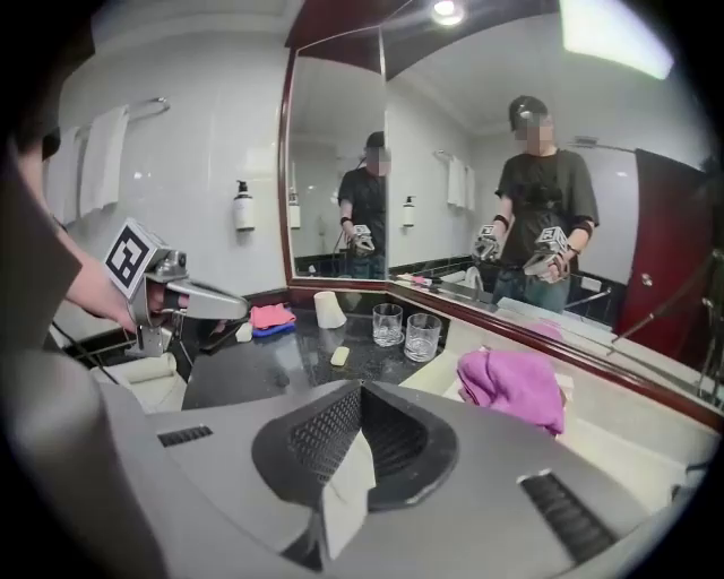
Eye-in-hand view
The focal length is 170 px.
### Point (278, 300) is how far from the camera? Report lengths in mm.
634

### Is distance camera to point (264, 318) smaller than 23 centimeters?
no

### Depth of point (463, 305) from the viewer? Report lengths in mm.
346

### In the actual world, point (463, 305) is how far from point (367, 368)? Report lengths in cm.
25.7

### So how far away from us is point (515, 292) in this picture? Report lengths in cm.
68.5

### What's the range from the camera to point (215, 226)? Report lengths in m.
0.435

